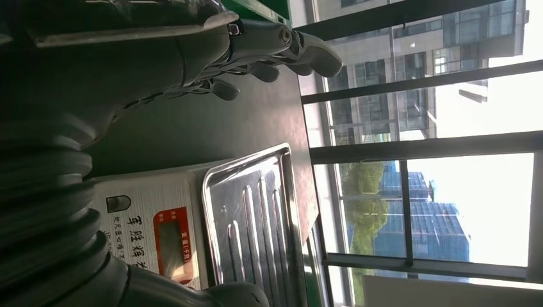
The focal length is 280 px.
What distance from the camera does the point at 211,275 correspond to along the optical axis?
0.787 feet

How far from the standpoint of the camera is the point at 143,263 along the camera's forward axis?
0.692ft
